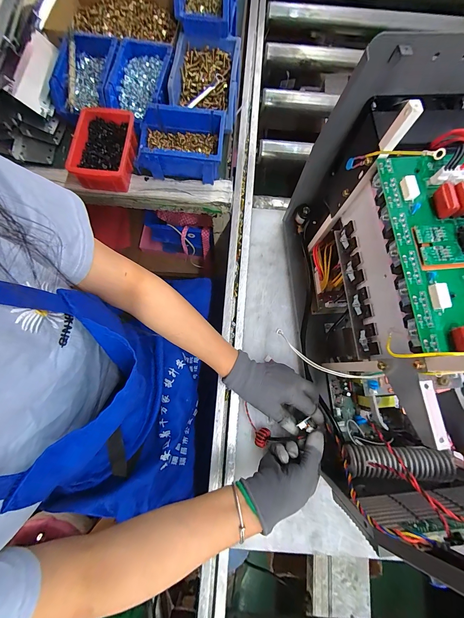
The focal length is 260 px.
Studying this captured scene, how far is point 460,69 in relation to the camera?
0.264 meters

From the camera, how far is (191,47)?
0.516 m

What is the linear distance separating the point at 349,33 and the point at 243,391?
3.237 ft

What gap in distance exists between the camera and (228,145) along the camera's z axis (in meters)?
0.529

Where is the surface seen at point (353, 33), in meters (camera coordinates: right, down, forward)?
(0.334, -0.761, 0.718)

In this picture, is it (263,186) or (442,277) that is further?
(263,186)

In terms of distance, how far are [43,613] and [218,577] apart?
9.78 inches

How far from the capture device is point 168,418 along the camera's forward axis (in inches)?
19.84

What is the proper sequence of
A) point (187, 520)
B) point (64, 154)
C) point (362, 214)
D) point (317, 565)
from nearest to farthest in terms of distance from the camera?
1. point (187, 520)
2. point (362, 214)
3. point (64, 154)
4. point (317, 565)

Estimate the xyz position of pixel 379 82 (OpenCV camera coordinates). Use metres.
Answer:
(0.155, -0.238, 0.274)

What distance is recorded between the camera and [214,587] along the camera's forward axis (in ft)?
1.286

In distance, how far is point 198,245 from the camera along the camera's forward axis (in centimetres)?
74.9

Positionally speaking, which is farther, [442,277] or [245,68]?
[245,68]

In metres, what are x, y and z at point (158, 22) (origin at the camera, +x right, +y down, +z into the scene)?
(-0.156, -0.611, 0.555)

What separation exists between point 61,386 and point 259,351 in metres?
0.306

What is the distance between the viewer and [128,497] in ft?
1.467

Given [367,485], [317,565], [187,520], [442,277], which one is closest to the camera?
[442,277]

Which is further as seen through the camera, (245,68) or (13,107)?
(245,68)

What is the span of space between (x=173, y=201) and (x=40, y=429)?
42.4 centimetres

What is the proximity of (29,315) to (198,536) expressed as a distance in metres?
0.302

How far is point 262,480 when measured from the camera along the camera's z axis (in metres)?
0.345

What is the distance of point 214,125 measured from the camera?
47.9 cm

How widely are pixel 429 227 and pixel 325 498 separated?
42.0 cm
